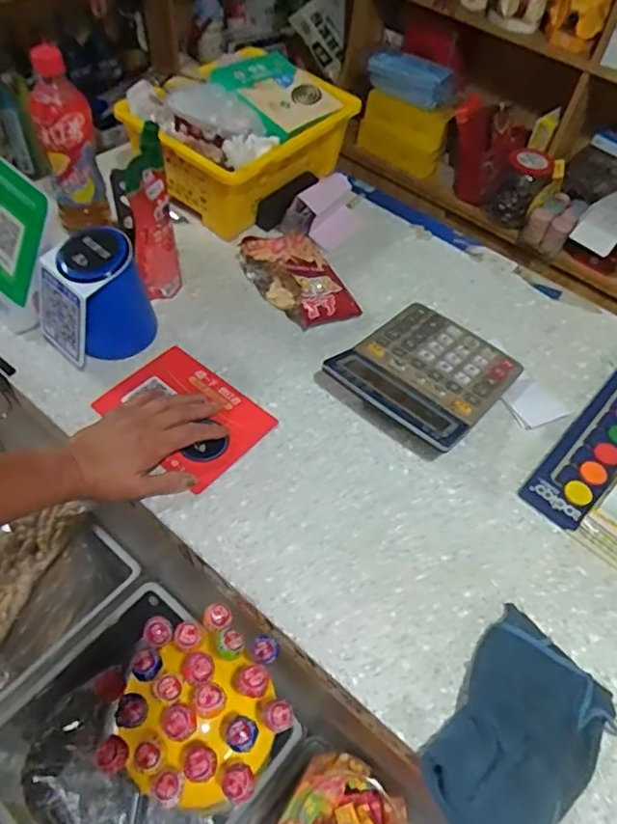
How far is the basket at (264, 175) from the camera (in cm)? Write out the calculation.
Edge pixels: (127, 137), (361, 105)
Physical span ≈ 33.0 cm
Span in the image = √((361 - 127)² + (137 - 105)²) = 236 px
Focal length ≈ 580 px
Distance from the camera = focal length × physical span / span in the image = 580 × 33.0 / 236 = 81.1 cm
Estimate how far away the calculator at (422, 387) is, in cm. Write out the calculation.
Edge pixels: (322, 366), (522, 371)
Physical span ≈ 22.2 cm
Span in the image = √((522 - 322)² + (371 - 366)²) = 200 px
Distance from the camera = focal length × physical span / span in the image = 580 × 22.2 / 200 = 64.4 cm
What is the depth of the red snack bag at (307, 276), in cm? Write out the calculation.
Edge pixels: (249, 235), (314, 327)
Physical span ≈ 13.9 cm
Span in the image = √((314 - 249)² + (327 - 235)²) = 113 px
Distance from the camera = focal length × physical span / span in the image = 580 × 13.9 / 113 = 71.3 cm
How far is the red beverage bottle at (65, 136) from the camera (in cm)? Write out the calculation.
Edge pixels: (40, 43), (94, 227)
Physical span ≈ 22.3 cm
Span in the image = √((94 - 40)² + (227 - 43)²) = 192 px
Distance from the camera = focal length × physical span / span in the image = 580 × 22.3 / 192 = 67.4 cm
